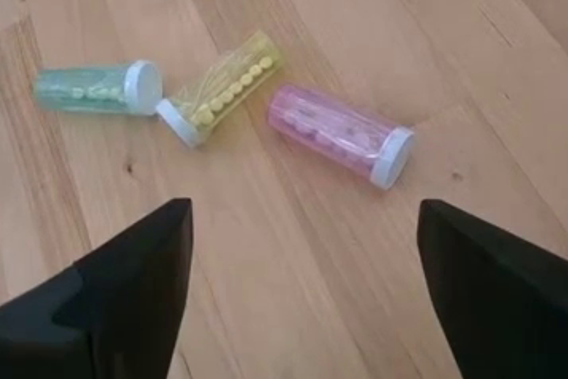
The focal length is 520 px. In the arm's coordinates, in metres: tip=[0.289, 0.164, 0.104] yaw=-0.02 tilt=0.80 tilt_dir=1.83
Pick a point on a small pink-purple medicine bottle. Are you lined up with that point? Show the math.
Small pink-purple medicine bottle: at (350, 136)
Where the gripper would land if lowered vertically: (372, 283)
Gap right in the picture ≈ -0.002 m
Gap up in the picture ≈ 0.058 m
Picture right, in the arm's axes = (cos(yaw), sin(yaw)) = (cos(-0.02), sin(-0.02)) = (1.000, -0.020)
Picture up, in the arm's axes = (-sin(yaw), cos(yaw)) = (0.020, 1.000)
Move = gap right · picture right + gap up · picture up = -0.002 · (1.000, -0.020) + 0.058 · (0.020, 1.000) = (-0.001, 0.058) m
Target = tip + move = (0.289, 0.164) + (-0.001, 0.058) = (0.288, 0.222) m
Distance to move = √((-0.001)² + 0.058²) = 0.058 m
Lined up (within 0.02 m)? 0.058 ≥ 0.02, so no
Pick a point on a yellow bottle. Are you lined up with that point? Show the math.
Yellow bottle: at (194, 109)
Where the gripper would land if lowered vertically: (372, 283)
Gap right in the picture ≈ -0.074 m
Gap up in the picture ≈ 0.079 m
Picture right, in the arm's axes = (cos(yaw), sin(yaw)) = (cos(-0.02), sin(-0.02)) = (1.000, -0.020)
Picture up, in the arm's axes = (-sin(yaw), cos(yaw)) = (0.020, 1.000)
Move = gap right · picture right + gap up · picture up = -0.074 · (1.000, -0.020) + 0.079 · (0.020, 1.000) = (-0.072, 0.080) m
Target = tip + move = (0.289, 0.164) + (-0.072, 0.080) = (0.217, 0.244) m
Distance to move = √((-0.072)² + 0.080²) = 0.108 m
Lined up (within 0.02 m)? 0.108 ≥ 0.02, so no
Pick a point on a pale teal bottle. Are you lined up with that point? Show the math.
Pale teal bottle: at (116, 89)
Where the gripper would land if lowered vertically: (372, 283)
Gap right in the picture ≈ -0.112 m
Gap up in the picture ≈ 0.090 m
Picture right, in the arm's axes = (cos(yaw), sin(yaw)) = (cos(-0.02), sin(-0.02)) = (1.000, -0.020)
Picture up, in the arm's axes = (-sin(yaw), cos(yaw)) = (0.020, 1.000)
Move = gap right · picture right + gap up · picture up = -0.112 · (1.000, -0.020) + 0.090 · (0.020, 1.000) = (-0.110, 0.092) m
Target = tip + move = (0.289, 0.164) + (-0.110, 0.092) = (0.179, 0.256) m
Distance to move = √((-0.110)² + 0.092²) = 0.143 m
Lined up (within 0.02 m)? 0.143 ≥ 0.02, so no
